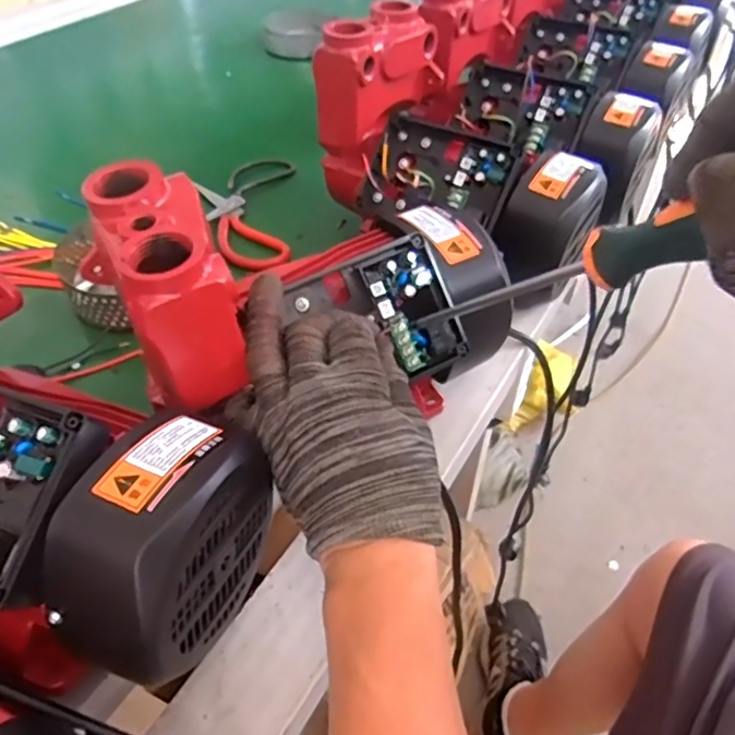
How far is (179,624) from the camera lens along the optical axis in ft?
0.920

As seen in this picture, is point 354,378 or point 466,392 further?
point 466,392

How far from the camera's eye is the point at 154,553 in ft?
0.848

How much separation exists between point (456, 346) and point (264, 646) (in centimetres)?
21.5

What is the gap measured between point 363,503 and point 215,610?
9.9 cm

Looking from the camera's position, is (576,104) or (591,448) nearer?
(576,104)

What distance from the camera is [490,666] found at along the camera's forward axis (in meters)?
0.990

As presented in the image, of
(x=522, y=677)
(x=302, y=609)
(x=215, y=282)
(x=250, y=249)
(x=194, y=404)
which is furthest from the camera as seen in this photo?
(x=522, y=677)

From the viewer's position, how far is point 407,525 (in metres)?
0.302

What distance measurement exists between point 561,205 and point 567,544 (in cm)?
89.2

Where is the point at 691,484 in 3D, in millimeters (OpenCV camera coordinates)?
(663, 240, 1260)

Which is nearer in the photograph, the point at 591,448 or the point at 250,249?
the point at 250,249

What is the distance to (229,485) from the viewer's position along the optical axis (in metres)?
0.298

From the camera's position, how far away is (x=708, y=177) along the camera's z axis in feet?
0.559

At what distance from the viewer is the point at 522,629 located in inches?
40.19

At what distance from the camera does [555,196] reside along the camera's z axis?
0.483 m

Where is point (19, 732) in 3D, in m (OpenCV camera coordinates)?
(-0.134, 0.140, 0.237)

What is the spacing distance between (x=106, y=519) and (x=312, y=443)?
0.328 feet

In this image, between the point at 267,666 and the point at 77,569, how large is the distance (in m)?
0.139

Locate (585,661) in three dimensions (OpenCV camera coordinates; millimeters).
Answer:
(260, 351, 736)

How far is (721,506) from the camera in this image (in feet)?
4.055

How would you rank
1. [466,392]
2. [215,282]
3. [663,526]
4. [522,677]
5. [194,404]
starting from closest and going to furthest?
1. [215,282]
2. [194,404]
3. [466,392]
4. [522,677]
5. [663,526]

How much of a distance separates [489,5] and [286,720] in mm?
642
